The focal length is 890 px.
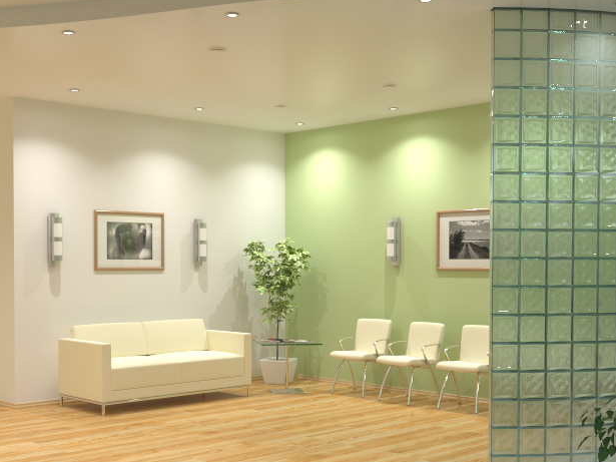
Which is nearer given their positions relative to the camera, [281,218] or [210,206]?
[210,206]

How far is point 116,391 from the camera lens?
29.5 feet

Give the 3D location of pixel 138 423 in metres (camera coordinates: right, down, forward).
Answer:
(-1.65, 1.88, 8.49)

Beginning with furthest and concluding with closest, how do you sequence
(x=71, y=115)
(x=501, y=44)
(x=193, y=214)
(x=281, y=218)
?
(x=281, y=218), (x=193, y=214), (x=71, y=115), (x=501, y=44)

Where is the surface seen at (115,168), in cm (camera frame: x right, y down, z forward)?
(-225, -73, 1031)

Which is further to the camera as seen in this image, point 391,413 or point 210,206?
point 210,206

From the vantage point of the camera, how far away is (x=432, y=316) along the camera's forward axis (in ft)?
34.7

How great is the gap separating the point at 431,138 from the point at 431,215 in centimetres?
90

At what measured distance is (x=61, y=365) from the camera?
942 cm

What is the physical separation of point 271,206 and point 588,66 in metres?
6.16

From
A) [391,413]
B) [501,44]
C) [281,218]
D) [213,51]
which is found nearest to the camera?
[501,44]

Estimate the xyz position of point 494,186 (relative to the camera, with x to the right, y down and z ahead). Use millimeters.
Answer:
(1303, -305, 6397)

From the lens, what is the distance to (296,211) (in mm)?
12152

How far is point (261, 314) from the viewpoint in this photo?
38.2 ft

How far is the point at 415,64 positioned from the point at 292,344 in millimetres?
3785

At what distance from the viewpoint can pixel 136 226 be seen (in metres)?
10.5

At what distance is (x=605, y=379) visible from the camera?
6526 millimetres

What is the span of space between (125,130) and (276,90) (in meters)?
2.17

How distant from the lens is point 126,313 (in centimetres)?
1036

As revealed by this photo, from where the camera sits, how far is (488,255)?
10073 millimetres

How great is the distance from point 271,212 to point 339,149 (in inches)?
50.6

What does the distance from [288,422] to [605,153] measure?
394 cm

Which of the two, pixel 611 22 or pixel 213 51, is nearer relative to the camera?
pixel 611 22
